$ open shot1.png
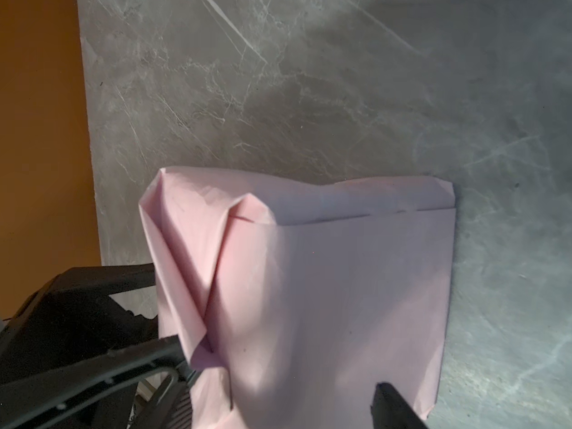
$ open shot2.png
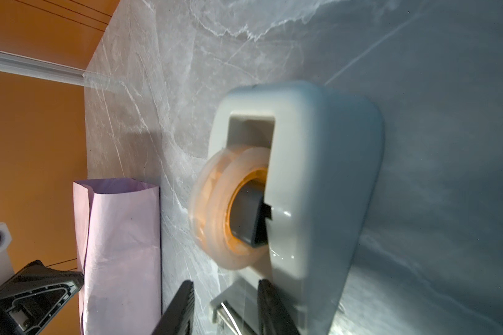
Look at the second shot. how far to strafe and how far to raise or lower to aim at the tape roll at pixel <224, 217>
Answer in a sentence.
The alignment correction needed for the tape roll at pixel <224, 217> in the tool frame is 0.1 cm to the right and 4.0 cm up.
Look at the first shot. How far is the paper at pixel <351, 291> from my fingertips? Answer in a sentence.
Measured at the fingertips, my distance to the paper at pixel <351, 291> is 3.9 cm.
